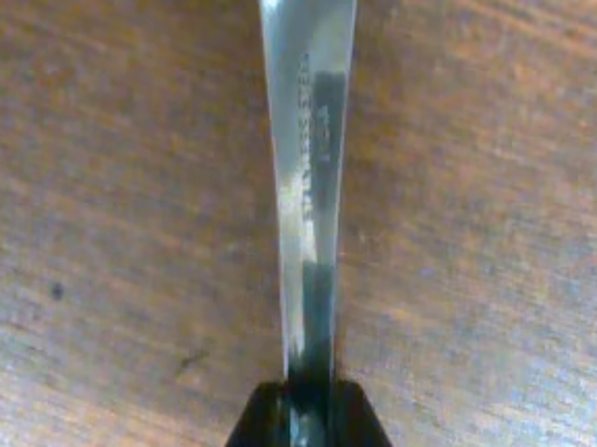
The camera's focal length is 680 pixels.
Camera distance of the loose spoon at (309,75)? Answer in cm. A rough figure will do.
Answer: 10 cm
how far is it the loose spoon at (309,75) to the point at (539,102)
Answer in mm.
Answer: 34 mm
